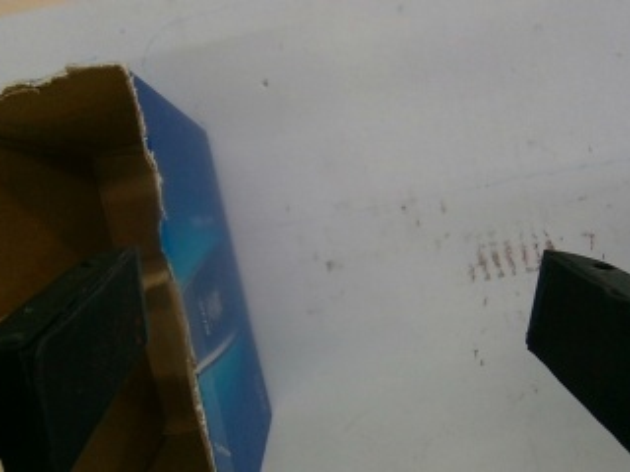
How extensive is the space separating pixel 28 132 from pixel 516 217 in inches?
13.80

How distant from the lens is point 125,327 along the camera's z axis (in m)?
0.083

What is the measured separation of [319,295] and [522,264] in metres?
0.168

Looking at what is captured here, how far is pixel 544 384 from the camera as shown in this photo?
36.9 centimetres

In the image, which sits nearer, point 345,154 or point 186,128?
point 186,128

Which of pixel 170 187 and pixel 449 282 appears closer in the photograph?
pixel 170 187

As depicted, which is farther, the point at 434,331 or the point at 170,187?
the point at 434,331

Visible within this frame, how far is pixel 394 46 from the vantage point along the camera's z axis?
34.1 centimetres

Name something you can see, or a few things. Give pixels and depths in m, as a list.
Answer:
- torn-topped cardboard box (63, 227): 0.278 m

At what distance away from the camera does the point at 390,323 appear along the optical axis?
14.21 inches

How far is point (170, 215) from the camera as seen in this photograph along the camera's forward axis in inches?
7.79

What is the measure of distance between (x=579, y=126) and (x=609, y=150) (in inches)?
1.21

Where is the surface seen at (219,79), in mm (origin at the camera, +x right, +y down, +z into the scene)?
(-77, -126, 340)

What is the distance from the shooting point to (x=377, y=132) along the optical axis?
346mm

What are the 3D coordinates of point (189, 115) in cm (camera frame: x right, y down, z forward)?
(-10.2, -9.8, 34.2)

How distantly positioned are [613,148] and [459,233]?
0.453 feet

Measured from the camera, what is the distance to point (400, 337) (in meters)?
0.362

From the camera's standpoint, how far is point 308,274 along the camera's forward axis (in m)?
0.355
